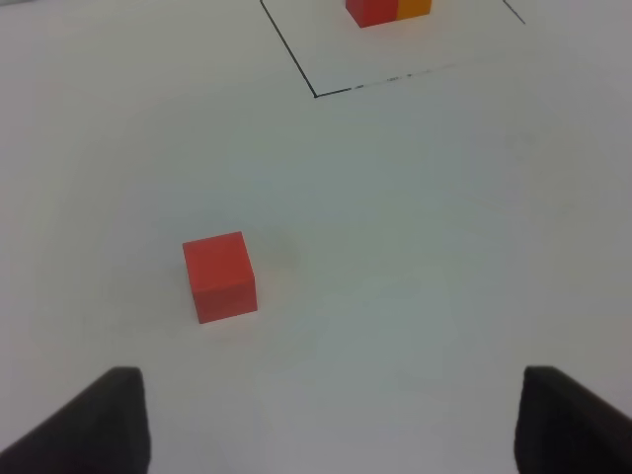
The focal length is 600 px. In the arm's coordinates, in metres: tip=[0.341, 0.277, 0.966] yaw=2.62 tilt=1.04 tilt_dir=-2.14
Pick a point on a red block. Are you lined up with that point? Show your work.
Red block: at (218, 262)
Going straight down, the gripper lands: below the image
Error right in the image ≈ -0.053 m
Error up in the image ≈ 0.169 m
Image right, in the arm's axes = (cos(yaw), sin(yaw)) = (cos(2.62), sin(2.62)) = (-0.867, 0.498)
Image up, in the arm's axes = (-sin(yaw), cos(yaw)) = (-0.498, -0.867)
Move = error right × image right + error up × image up = -0.053 × (-0.867, 0.498) + 0.169 × (-0.498, -0.867) = (-0.038, -0.173) m
New position = tip + move = (0.341, 0.277) + (-0.038, -0.173) = (0.303, 0.104) m
Distance to move = √((-0.038)² + (-0.173)²) = 0.177 m
Lined up (within 0.02 m)? 0.177 ≥ 0.02, so no
